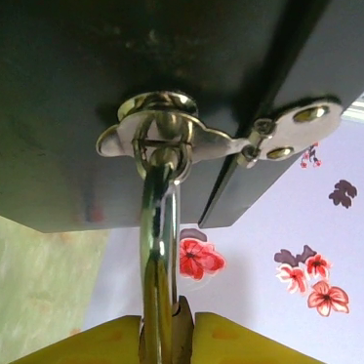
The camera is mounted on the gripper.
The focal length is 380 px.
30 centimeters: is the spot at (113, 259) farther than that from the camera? yes
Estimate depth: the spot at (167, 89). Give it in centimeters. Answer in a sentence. The depth of the spot at (167, 89) is 6.4 centimeters.
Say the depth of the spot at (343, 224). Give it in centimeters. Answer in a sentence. The spot at (343, 224) is at a depth of 70.7 centimeters.
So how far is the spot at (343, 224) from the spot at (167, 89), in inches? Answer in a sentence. distance from the spot at (343, 224) to the spot at (167, 89) is roughly 28.1 inches
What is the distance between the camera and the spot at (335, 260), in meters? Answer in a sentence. The estimated depth of the spot at (335, 260) from the camera is 0.680 meters.
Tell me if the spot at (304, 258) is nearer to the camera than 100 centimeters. yes
